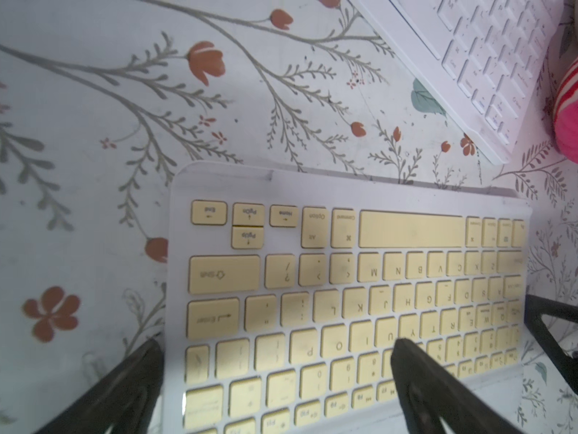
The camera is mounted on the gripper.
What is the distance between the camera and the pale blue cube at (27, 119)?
can't see any pale blue cube

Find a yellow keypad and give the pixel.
(349, 277)

